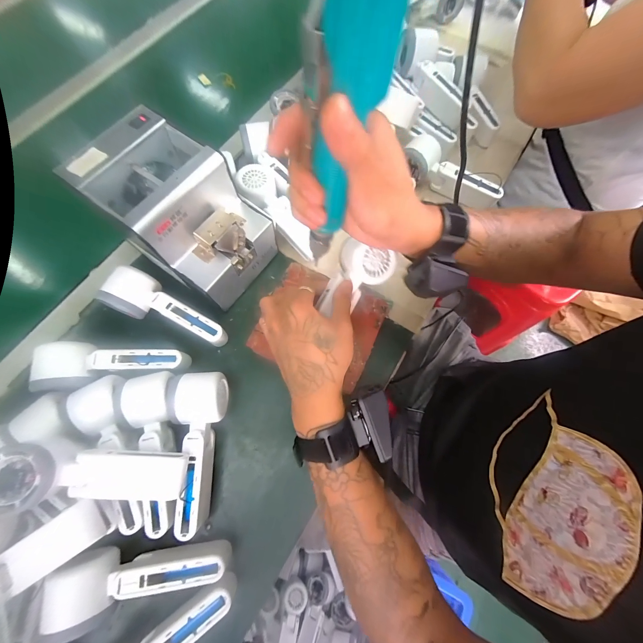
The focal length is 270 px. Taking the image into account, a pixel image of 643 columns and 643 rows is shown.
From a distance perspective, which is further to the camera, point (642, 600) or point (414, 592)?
point (414, 592)

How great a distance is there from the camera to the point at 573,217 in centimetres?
29.9

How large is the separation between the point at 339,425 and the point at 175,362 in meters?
0.215

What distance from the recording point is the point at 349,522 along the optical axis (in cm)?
23.5

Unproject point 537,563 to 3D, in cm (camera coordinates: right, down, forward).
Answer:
(15.8, 17.6, 20.0)

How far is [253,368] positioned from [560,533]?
33.1 cm

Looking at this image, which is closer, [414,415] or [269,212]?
[269,212]

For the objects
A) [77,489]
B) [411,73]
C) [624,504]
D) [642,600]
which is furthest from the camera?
[411,73]

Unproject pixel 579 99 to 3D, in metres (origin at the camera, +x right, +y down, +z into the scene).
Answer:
(0.332, -0.286, 0.353)

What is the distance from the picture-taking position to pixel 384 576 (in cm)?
22.5

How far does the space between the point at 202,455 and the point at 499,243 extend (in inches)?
15.25

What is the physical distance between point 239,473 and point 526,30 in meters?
0.667

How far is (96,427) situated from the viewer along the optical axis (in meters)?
0.303

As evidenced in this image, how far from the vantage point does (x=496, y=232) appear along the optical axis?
0.912 feet

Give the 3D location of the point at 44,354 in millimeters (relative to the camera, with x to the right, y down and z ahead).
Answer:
(-314, 37, 311)

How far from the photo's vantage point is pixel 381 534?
0.237m

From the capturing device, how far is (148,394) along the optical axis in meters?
0.313

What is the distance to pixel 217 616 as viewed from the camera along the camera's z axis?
25.5 cm

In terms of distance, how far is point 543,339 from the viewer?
3.605 feet

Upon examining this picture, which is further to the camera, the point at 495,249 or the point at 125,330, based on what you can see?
the point at 125,330

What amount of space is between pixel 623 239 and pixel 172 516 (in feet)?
1.695

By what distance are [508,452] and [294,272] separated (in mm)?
309

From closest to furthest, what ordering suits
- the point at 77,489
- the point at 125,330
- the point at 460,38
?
the point at 77,489
the point at 125,330
the point at 460,38
